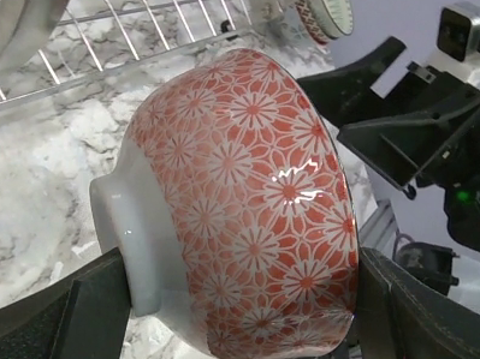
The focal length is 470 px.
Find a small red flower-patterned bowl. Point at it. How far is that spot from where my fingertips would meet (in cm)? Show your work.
Where the fingertips would meet: at (242, 258), depth ≈ 14.9 cm
Small red flower-patterned bowl: at (249, 211), depth ≈ 12.3 cm
Forward = object depth − fingertip depth = 12.3 − 14.9 = -2.6 cm
Right of the fingertips ≈ 0.3 cm
Down from the fingertips ≈ -1.5 cm
Total distance = √(forward² + right² + down²) = √((-2.6)² + 0.3² + (-1.5)²) = 3.0 cm
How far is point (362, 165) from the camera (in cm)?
84.8
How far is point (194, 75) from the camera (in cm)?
15.0
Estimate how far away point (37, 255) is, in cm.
29.3
